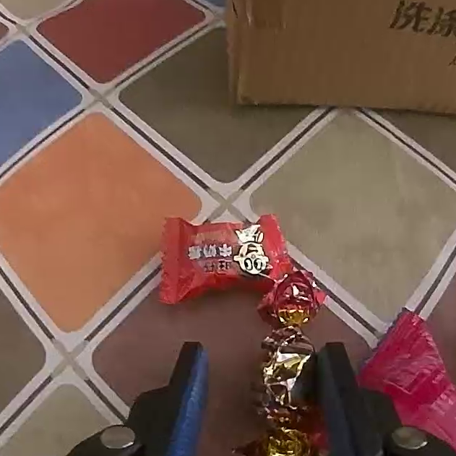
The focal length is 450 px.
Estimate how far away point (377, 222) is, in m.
0.160
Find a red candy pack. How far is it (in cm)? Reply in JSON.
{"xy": [221, 254], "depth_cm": 13.3}
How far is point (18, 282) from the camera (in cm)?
13.9
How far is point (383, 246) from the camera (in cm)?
15.6
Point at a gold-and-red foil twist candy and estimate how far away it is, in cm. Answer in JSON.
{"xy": [289, 444], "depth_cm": 11.1}
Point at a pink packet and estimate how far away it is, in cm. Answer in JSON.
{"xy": [405, 368], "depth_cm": 11.7}
